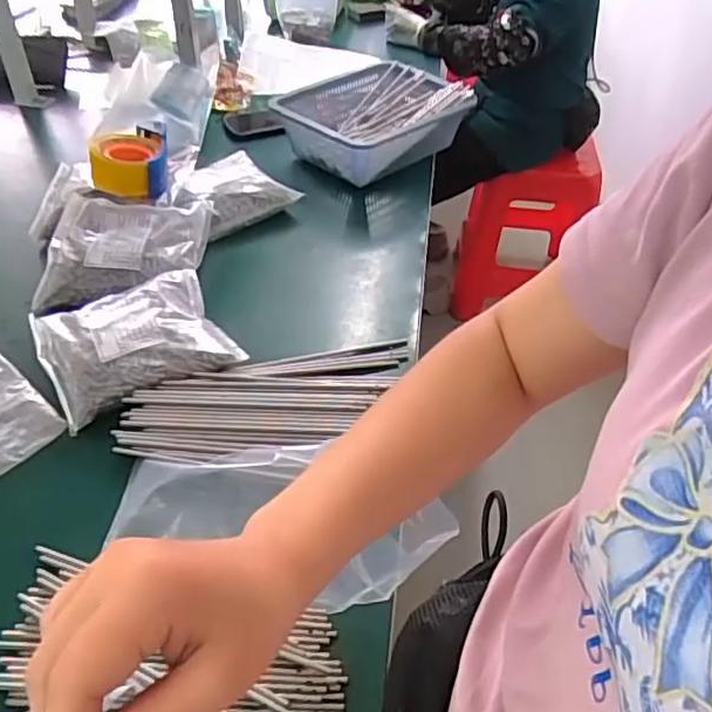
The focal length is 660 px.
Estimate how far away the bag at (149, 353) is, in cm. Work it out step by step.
Edges: (69, 432), (247, 354)
True size ≈ 22.5 cm
Size in the image = √((247 - 69)² + (432 - 354)²) = 194 px
Distance from the camera = focal length · true size / size in the image = 660 · 22.5 / 194 = 76.5 cm
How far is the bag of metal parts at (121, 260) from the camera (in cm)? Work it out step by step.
Edges: (45, 257), (211, 219)
True size ≈ 22.6 cm
Size in the image = √((211 - 45)² + (257 - 219)²) = 170 px
Distance from the camera = focal length · true size / size in the image = 660 · 22.6 / 170 = 87.7 cm
